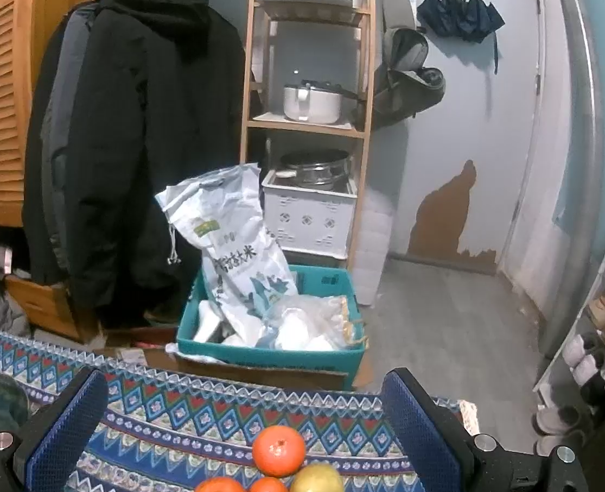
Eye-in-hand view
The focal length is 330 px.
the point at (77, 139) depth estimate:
526 mm
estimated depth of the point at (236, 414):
410 mm
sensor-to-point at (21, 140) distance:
603 mm
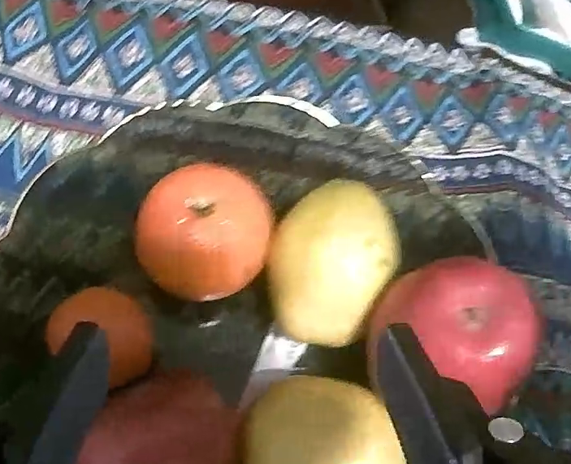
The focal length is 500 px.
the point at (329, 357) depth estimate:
248 mm
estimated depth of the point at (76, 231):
245 mm
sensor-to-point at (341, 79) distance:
310 mm
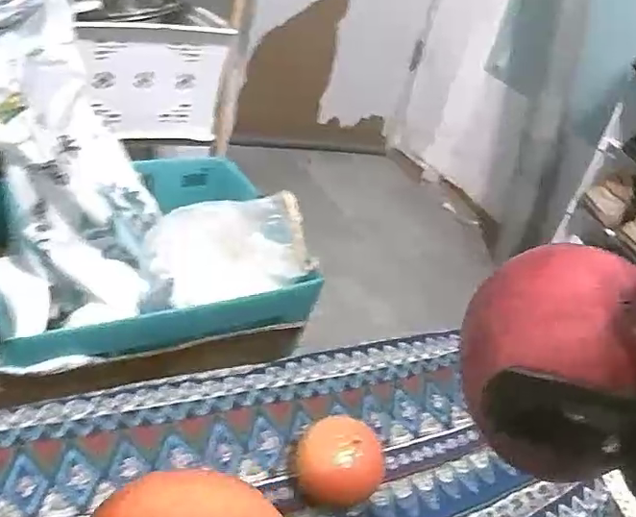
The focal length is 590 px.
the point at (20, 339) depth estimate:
453 mm
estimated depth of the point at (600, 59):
1385 mm
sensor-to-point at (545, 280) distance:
162 mm
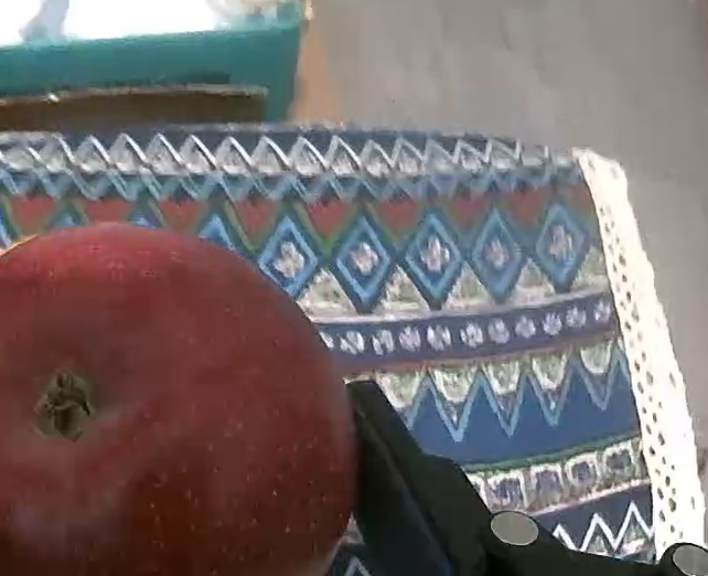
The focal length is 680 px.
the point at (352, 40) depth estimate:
997 mm
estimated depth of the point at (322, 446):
85 mm
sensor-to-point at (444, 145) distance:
364 mm
